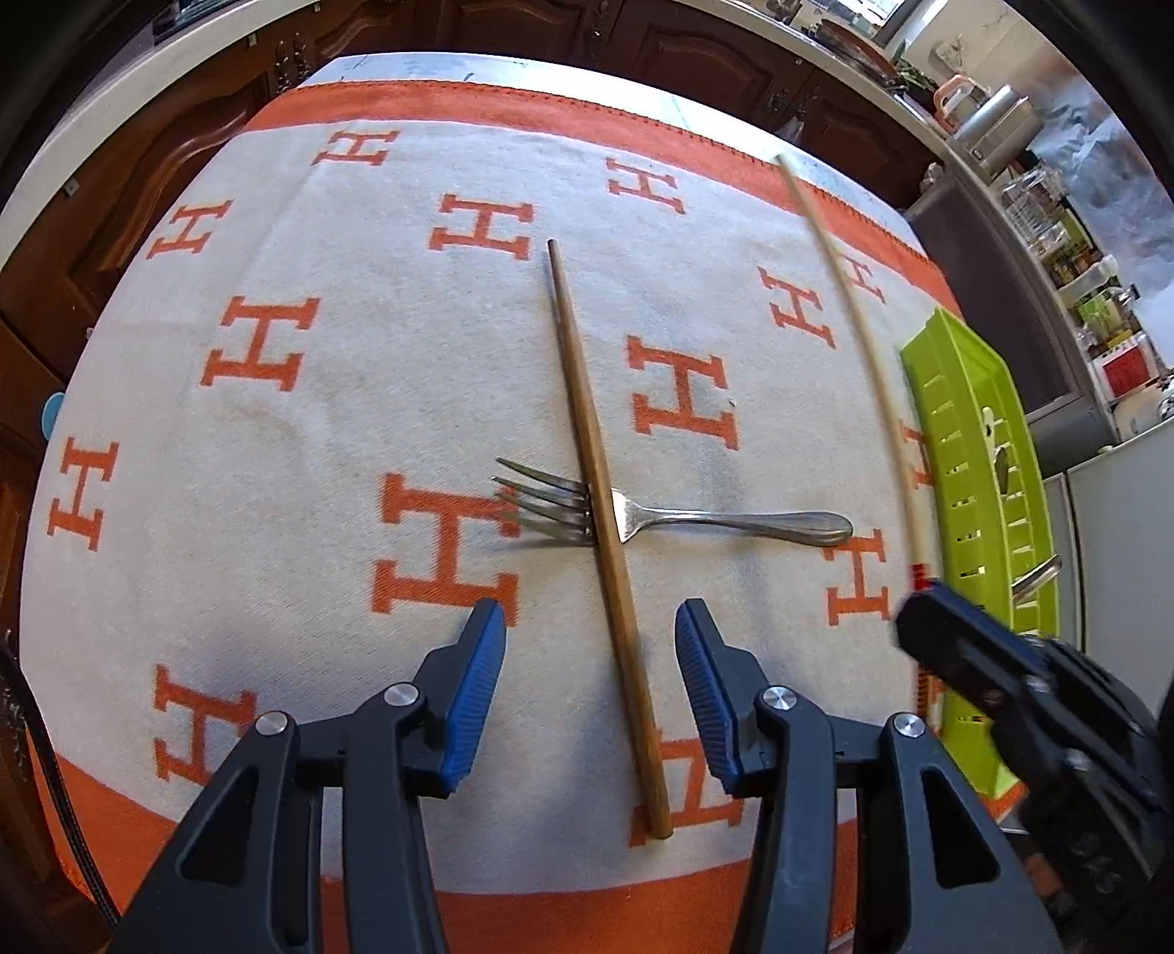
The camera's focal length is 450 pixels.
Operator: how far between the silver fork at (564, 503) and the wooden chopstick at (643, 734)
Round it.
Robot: 3 inches
